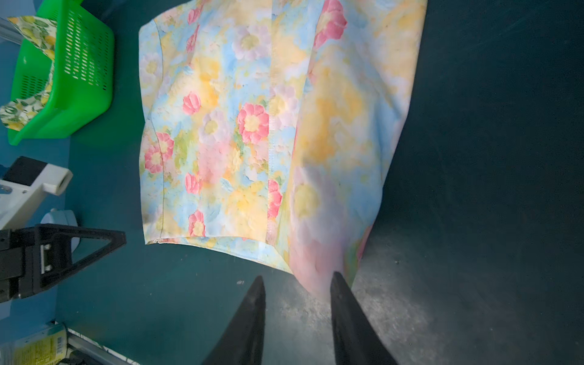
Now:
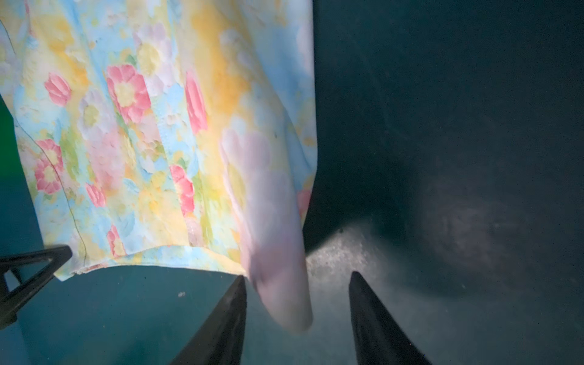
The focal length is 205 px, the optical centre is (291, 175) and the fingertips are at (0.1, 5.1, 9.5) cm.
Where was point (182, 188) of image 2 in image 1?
[273, 197]
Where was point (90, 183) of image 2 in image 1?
[191, 174]
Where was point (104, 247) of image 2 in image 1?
[182, 226]
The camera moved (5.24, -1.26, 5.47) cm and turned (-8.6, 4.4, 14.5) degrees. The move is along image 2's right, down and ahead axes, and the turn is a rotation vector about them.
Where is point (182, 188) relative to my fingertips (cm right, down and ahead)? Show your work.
Match in image 1: (273, 197)
Lens distortion: small
Corrected for the turn = (273, 197) rotated by (8.6, -4.4, -14.5) degrees = (260, 172)
Shift in x = 260 - 182 = 78 px
Pixels from centre = 260 - 291 = -31 px
Depth = (focal length * move right - pixels from centre * move ahead) / shift = (205 * 5.24 - (-31) * 5.47) / 78 = (1074.2 - (-169.57)) / 78 = 1243.77 / 78 = 15.9 cm
Right of the camera = (x - centre x) * depth / focal length = (182 - 291) * 15.9 / 205 = -8.5 cm
Down from the camera = (y - centre y) * depth / focal length = (188 - 175) * 15.9 / 205 = 1.0 cm
From the fingertips = (right, down, depth) - fingertips = (-8.5, 1.0, 15.9) - (0.1, 5.1, 9.5) = (-8.6, -4.1, 6.4) cm
Would closing now pinch that exact spot? no
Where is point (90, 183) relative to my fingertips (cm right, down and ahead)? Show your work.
Match in image 1: (191, 174)
Lens distortion: small
Corrected for the turn = (191, 174) rotated by (8.6, -4.4, -14.5) degrees = (170, 171)
Shift in x = 170 - 90 = 80 px
Pixels from centre = 170 - 291 = -121 px
Depth = (focal length * move right - pixels from centre * move ahead) / shift = (205 * 5.24 - (-121) * 5.47) / 80 = (1074.2 - (-661.87)) / 80 = 1736.07 / 80 = 21.7 cm
Right of the camera = (x - centre x) * depth / focal length = (90 - 291) * 21.7 / 205 = -21.3 cm
Down from the camera = (y - centre y) * depth / focal length = (183 - 175) * 21.7 / 205 = 0.8 cm
From the fingertips = (right, down, depth) - fingertips = (-21.3, 0.8, 21.7) - (0.1, 5.1, 9.5) = (-21.4, -4.3, 12.2) cm
Would closing now pinch that exact spot? no
